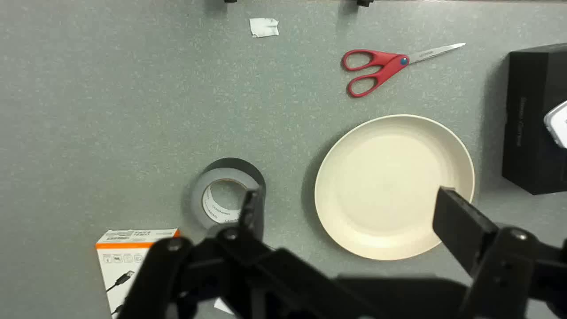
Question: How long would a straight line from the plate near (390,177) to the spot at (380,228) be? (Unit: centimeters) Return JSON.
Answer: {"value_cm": 9.7}

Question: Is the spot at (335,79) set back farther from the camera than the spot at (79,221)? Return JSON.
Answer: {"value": false}

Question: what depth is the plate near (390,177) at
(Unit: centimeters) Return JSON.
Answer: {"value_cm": 54.6}

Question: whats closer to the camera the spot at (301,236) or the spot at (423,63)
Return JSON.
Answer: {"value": "spot at (423,63)"}

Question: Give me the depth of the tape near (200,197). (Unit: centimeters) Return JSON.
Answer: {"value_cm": 50.8}

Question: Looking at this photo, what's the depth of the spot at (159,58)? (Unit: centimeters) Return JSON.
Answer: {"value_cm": 49.3}

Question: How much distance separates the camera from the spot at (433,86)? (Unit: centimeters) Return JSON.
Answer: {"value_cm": 50.2}

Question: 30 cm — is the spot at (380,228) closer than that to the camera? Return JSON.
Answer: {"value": false}

